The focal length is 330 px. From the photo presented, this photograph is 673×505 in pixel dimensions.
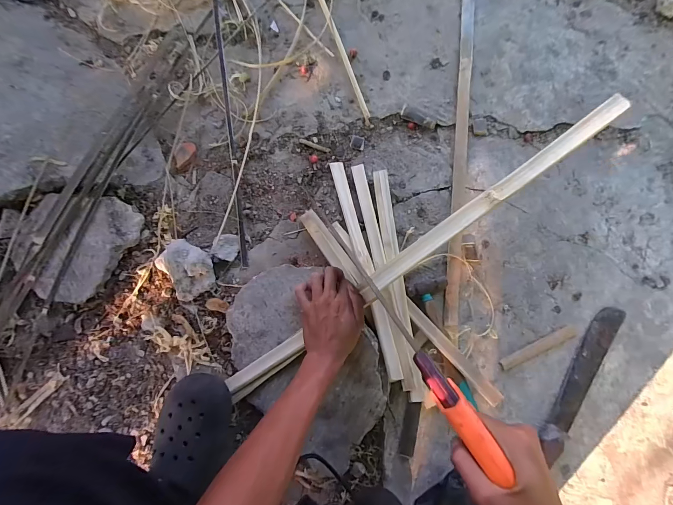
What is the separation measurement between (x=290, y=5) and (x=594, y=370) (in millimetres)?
959

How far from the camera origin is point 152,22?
679mm

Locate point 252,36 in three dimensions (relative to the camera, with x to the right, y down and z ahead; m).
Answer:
(-0.178, -0.453, 0.695)

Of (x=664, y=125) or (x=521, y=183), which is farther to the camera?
(x=664, y=125)

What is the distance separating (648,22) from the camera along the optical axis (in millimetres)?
726

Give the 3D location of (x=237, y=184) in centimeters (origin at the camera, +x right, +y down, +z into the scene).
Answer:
(-19.2, -13.2, 63.1)

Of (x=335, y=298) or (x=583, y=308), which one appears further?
(x=583, y=308)

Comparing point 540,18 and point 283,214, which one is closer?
point 283,214

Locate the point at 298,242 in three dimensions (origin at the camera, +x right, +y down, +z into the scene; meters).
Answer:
(-0.075, -0.019, 0.640)

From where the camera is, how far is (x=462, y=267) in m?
0.635

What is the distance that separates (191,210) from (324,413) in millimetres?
459

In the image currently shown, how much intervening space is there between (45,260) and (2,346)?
0.193m

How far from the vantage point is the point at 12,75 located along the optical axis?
2.063 feet

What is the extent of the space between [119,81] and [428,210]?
2.231ft

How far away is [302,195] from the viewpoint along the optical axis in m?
0.657

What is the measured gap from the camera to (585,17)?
0.723 meters

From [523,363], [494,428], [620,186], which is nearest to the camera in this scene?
[494,428]

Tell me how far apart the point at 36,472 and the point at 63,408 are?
407 millimetres

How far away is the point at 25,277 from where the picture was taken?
23.81 inches

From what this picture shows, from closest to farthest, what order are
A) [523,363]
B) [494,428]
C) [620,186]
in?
[494,428], [523,363], [620,186]

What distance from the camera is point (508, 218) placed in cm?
66.6

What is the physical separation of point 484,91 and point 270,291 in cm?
59.8

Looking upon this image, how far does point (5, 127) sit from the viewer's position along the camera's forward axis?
0.590 m
